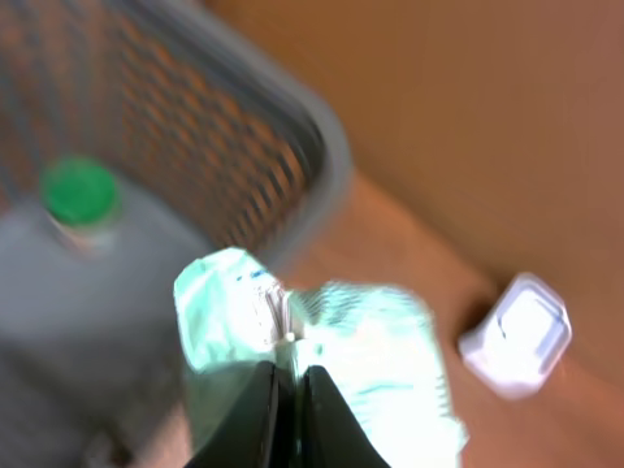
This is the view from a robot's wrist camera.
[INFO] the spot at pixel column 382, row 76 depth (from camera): 58.1 centimetres.
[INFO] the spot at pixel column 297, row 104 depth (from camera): 31.2 centimetres.
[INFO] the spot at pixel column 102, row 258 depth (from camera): 45.1 centimetres.
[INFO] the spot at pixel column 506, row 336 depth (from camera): 56.5 centimetres.
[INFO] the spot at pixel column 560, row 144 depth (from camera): 50.7 centimetres.
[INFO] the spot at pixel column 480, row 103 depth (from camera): 52.9 centimetres.
